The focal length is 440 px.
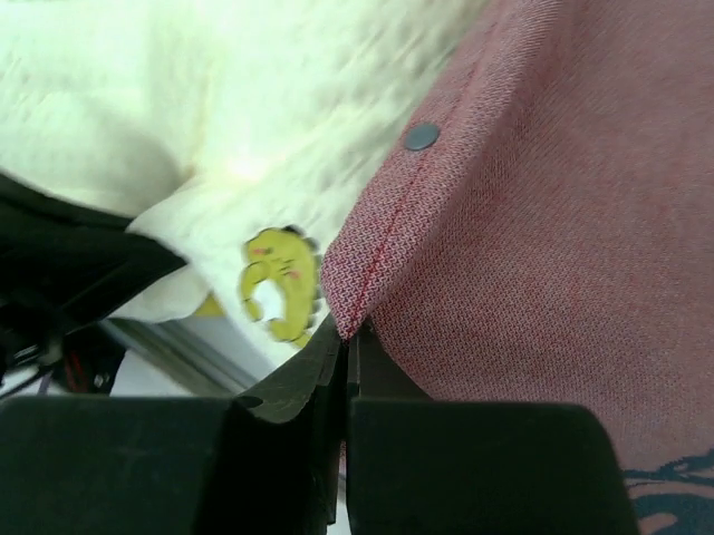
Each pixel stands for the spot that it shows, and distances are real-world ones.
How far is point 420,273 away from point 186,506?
0.120 metres

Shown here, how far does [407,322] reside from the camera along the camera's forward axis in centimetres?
14.2

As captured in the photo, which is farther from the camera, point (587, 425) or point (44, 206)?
point (44, 206)

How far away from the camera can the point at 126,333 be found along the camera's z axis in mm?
404

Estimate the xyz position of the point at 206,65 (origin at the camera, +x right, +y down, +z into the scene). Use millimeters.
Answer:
(-81, -101, 220)

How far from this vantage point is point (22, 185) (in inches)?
8.53

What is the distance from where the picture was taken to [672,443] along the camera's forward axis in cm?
18.3

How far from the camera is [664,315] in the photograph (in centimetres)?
16.5

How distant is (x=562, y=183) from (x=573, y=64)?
47 millimetres

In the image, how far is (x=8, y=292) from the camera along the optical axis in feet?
0.688

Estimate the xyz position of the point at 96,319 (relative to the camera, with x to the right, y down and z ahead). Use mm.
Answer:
(-158, 32, 253)

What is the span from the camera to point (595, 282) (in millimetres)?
158

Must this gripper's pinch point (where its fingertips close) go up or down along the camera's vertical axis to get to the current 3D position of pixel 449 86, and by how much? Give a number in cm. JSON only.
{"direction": "up", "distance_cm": 7.4}

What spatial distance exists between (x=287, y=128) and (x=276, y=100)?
0.013m

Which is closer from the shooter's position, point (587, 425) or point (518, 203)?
point (587, 425)

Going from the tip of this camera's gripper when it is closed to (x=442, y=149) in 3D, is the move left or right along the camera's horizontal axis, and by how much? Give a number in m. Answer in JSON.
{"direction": "right", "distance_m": 0.027}

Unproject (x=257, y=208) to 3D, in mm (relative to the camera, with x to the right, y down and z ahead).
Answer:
(-51, -26, 205)

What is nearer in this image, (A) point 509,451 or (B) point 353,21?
(A) point 509,451

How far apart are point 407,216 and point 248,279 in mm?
121

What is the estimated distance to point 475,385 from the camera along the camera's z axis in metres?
0.152

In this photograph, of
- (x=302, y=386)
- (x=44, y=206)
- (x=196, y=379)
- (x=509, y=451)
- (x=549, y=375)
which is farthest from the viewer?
(x=196, y=379)

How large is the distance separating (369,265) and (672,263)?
0.421ft

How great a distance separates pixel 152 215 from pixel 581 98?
226mm

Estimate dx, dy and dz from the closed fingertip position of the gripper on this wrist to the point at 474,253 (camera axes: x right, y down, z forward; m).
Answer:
(0.043, -0.023, 0.002)

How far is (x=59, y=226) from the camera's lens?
0.713 feet

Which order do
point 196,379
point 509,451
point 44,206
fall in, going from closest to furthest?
point 509,451
point 44,206
point 196,379

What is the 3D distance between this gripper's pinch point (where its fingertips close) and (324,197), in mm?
60
